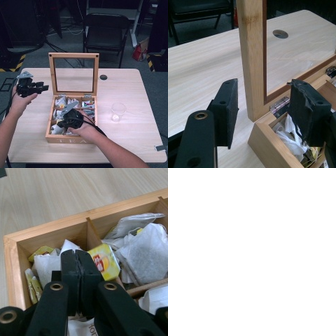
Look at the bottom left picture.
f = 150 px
### Give me the depth of the yellow-tagged packet seen at (103, 260).
A: 31mm
B: 118mm
C: 61mm
D: 16mm
B

### Quick one: depth of the white paper tea bag seen at (47, 264)?
A: 63mm
B: 121mm
B

### Where along the depth axis is the tea bags seen at (143, 247), counting from the camera?
A: 87mm
B: 60mm
C: 182mm
D: 126mm
D

